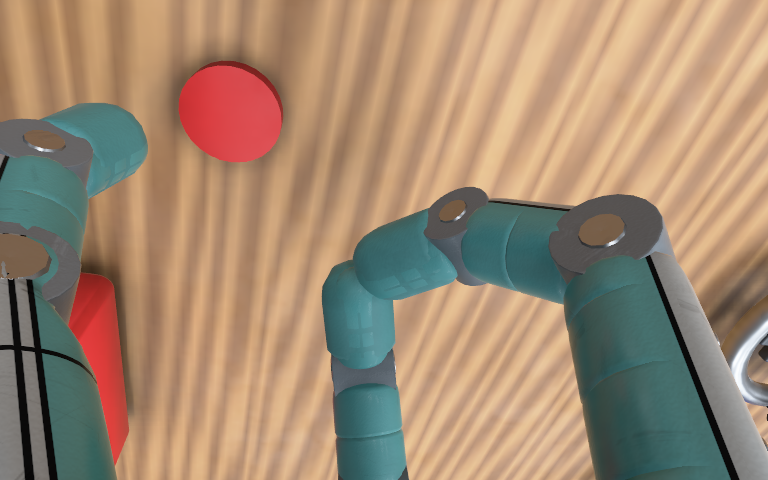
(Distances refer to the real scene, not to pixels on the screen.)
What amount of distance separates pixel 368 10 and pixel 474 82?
5.7cm

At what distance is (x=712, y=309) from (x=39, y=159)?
0.364 meters

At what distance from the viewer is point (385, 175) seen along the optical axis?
24.2 cm

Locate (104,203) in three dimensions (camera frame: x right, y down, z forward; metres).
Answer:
(-0.140, -0.018, 0.240)

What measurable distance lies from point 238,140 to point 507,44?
4.98 inches

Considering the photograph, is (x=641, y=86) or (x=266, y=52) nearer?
(x=266, y=52)

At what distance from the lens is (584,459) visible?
1.336 ft

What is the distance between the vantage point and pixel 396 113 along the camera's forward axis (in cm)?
22.4

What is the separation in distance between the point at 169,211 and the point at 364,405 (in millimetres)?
172

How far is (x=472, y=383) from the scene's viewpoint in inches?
13.37

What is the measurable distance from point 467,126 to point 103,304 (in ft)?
0.661

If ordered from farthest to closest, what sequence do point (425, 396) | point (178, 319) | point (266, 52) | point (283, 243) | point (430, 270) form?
point (425, 396)
point (178, 319)
point (283, 243)
point (266, 52)
point (430, 270)

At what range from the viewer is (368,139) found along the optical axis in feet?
0.757

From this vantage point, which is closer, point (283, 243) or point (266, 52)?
point (266, 52)

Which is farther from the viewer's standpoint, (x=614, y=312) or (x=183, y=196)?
(x=183, y=196)

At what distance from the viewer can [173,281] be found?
10.64 inches

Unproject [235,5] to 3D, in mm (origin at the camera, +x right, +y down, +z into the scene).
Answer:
(-60, -95, 194)

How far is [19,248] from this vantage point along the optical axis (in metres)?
0.068

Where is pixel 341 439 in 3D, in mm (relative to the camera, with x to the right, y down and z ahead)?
(-11, 51, 122)

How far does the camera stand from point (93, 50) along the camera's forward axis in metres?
0.200

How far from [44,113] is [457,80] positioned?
0.606ft

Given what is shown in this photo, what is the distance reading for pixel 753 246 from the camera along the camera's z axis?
28.6 cm

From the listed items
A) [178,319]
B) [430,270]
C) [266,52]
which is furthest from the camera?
[178,319]
